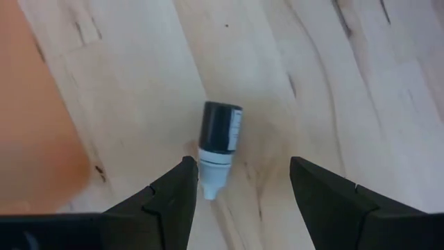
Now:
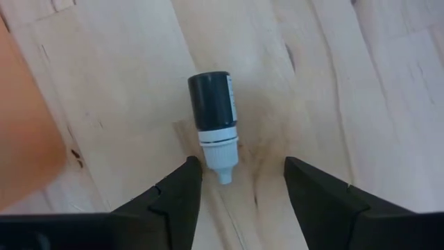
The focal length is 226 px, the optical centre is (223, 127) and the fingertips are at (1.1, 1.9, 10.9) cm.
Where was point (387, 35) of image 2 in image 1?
[380, 65]
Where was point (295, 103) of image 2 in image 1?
[296, 127]
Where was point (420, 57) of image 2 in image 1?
[410, 86]
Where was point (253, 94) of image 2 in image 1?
[258, 117]
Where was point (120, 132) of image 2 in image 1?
[138, 151]
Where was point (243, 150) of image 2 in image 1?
[248, 168]
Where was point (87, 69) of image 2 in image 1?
[110, 95]
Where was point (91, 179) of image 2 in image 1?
[113, 192]
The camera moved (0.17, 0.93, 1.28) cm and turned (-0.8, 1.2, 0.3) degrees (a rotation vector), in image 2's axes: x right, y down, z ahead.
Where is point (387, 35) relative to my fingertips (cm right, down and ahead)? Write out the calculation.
In image 1: (380, 65)
Lens distortion: small
With the camera's turn undone = (380, 65) rotated by (0.8, -1.2, -0.3) degrees = (373, 62)
Shift in y = 62 - 35 = 27 px
Pixels from centre = 62 - 127 = -65 px
Depth = (focal length * move down - pixels from centre * move ahead) / shift = (226 * 0.93 - (-65) * 1.28) / 27 = (210.18 - (-83.2)) / 27 = 293.38 / 27 = 10.9 cm
Right of the camera ≈ 8.1 cm
Down from the camera ≈ -4.5 cm
From the fingertips = (right, down, depth) - fingertips = (8.1, -4.5, 10.9) - (1.1, 1.9, 10.9) = (7.0, -6.4, 0.0) cm
Between the fingers? no
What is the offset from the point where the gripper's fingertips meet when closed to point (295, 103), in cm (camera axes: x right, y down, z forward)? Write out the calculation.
In image 1: (296, 127)
Lens distortion: small
With the camera's turn undone = (296, 127) rotated by (0.8, -1.2, -0.3) degrees = (291, 123)
Shift in y = 123 - 103 = 20 px
Pixels from centre = 123 - 127 = -4 px
Depth = (focal length * move down - pixels from centre * move ahead) / shift = (226 * 0.93 - (-4) * 1.28) / 20 = (210.18 - (-5.12)) / 20 = 215.3 / 20 = 10.8 cm
Right of the camera = (x - centre x) * depth / focal length = (295 - 223) * 10.8 / 226 = 3.4 cm
Down from the camera = (y - centre y) * depth / focal length = (103 - 127) * 10.8 / 226 = -1.1 cm
From the fingertips = (right, down, depth) - fingertips = (3.4, -1.1, 10.8) - (1.1, 1.9, 10.9) = (2.3, -3.0, -0.1) cm
Between the fingers? no
